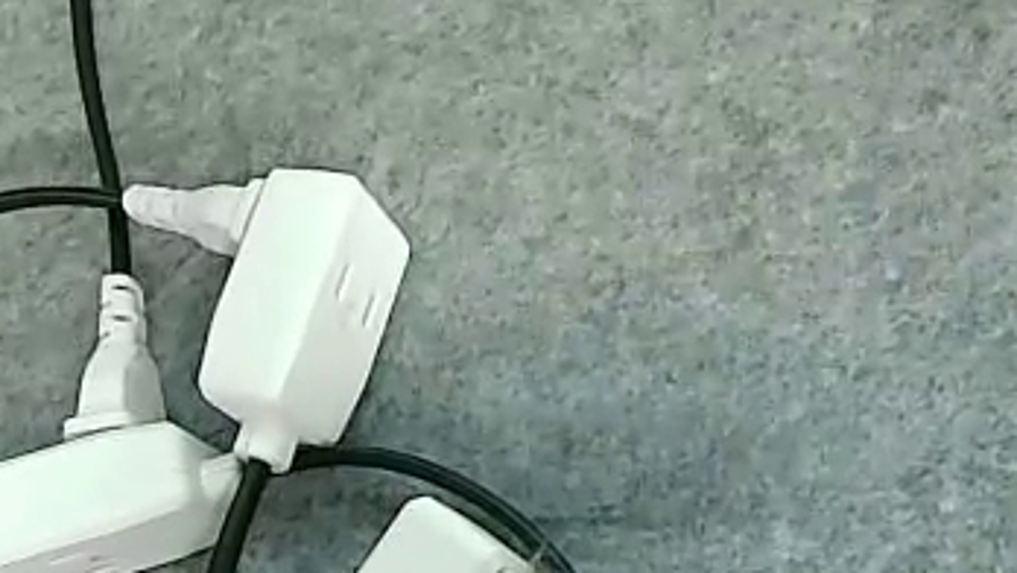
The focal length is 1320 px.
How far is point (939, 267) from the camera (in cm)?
24.2
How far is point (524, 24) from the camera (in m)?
0.279
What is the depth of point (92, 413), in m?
0.255
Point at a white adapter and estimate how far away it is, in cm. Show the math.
Location: (305, 302)
Opposite edges: (249, 185), (347, 420)
Size in the image = sqrt((347 - 249)^2 + (420 - 185)^2) = 255 px
Physical size: about 4.9 cm
Distance from the camera = focal length * physical size / size in the image = 1320 * 4.9 / 255 = 25.4 cm
